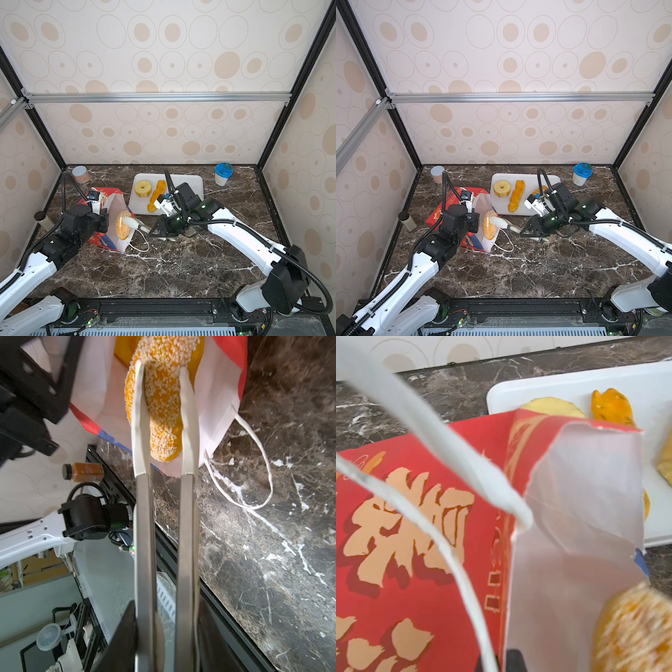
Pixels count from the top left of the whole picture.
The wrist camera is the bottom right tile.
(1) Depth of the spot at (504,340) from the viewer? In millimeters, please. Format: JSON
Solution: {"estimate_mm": 524}
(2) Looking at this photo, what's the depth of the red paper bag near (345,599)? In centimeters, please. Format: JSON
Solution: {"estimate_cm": 15.0}
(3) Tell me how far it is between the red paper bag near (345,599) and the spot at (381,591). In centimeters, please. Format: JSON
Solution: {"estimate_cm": 2.0}
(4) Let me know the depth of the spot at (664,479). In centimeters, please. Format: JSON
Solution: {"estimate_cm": 37.7}
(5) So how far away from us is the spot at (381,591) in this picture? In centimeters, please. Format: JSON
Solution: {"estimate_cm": 14.6}
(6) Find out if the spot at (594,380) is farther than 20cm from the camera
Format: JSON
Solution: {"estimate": true}
